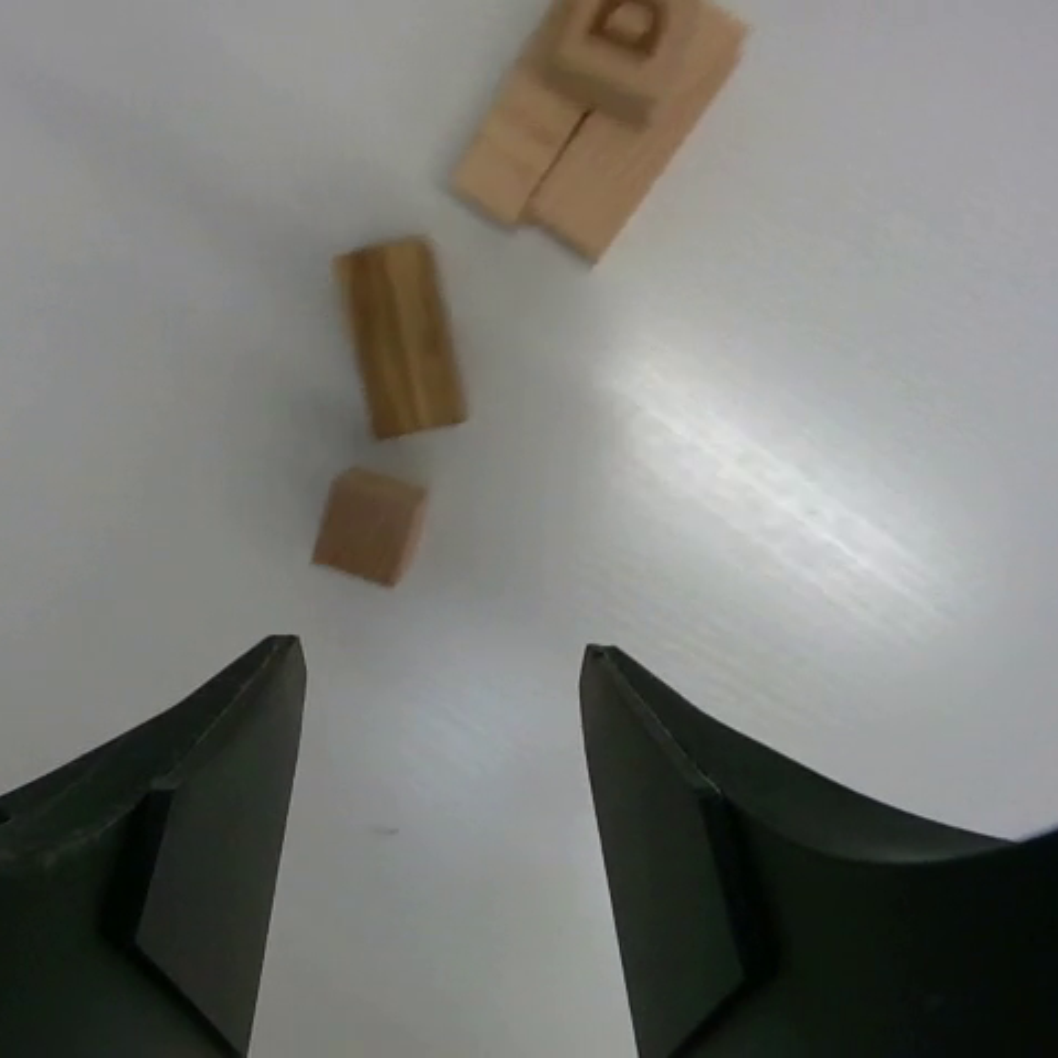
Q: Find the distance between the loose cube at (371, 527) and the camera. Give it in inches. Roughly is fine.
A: 11 in
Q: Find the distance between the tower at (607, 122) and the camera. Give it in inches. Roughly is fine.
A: 10 in
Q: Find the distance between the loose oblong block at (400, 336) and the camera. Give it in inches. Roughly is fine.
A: 11 in
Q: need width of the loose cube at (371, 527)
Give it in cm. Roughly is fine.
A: 3 cm
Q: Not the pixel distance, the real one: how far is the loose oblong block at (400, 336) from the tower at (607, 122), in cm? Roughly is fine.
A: 9 cm
